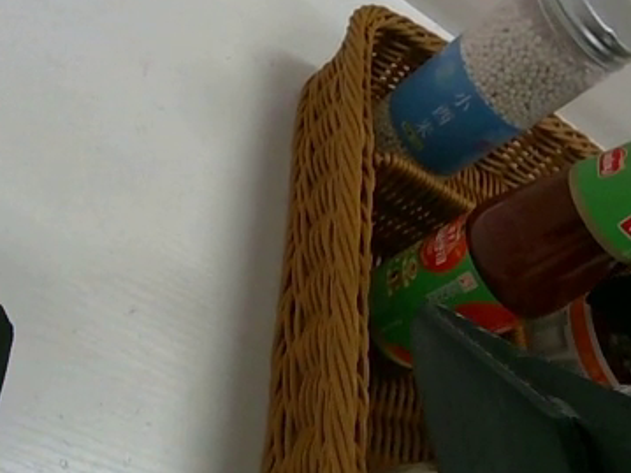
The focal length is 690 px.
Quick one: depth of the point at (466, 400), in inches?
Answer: 4.7 inches
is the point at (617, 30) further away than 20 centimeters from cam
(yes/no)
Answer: Yes
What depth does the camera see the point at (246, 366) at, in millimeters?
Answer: 303 millimeters
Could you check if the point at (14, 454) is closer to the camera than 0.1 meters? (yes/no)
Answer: No
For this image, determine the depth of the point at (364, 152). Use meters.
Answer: 0.330 meters
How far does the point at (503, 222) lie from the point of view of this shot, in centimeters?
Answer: 27.9 centimeters
